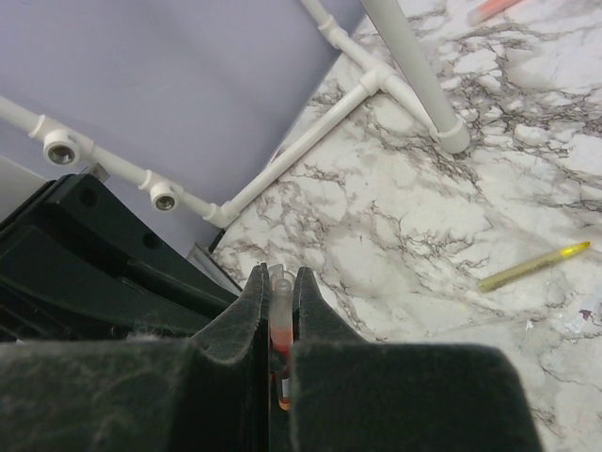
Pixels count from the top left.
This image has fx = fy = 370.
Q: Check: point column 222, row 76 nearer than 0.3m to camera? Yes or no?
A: No
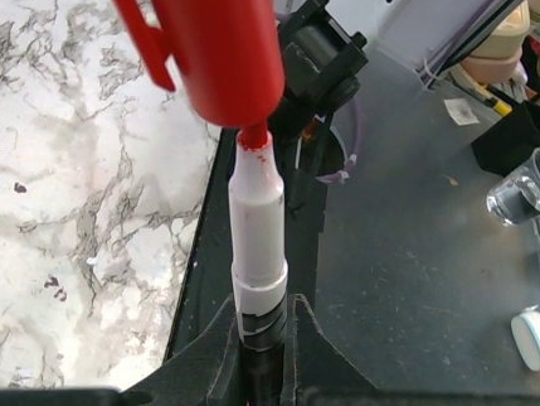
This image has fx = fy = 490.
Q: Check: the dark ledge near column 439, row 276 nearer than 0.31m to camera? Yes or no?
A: No
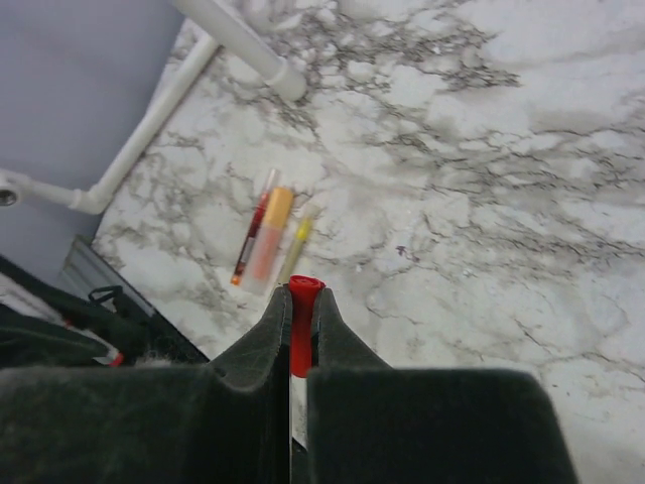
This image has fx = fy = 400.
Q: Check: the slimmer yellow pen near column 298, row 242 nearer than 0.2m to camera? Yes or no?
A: No
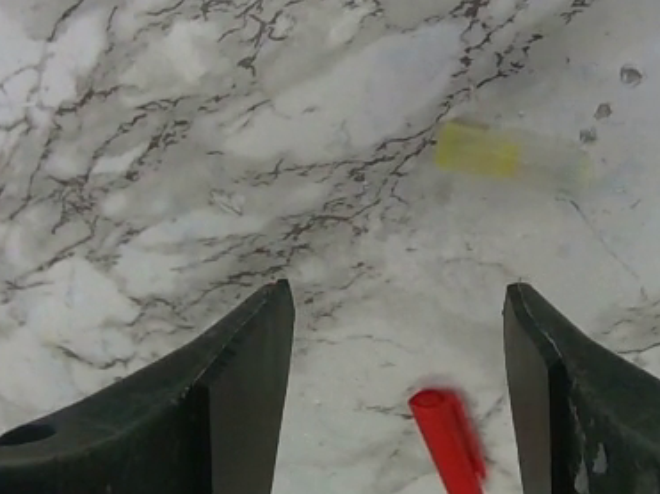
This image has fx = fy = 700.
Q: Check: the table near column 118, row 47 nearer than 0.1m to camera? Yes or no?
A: No
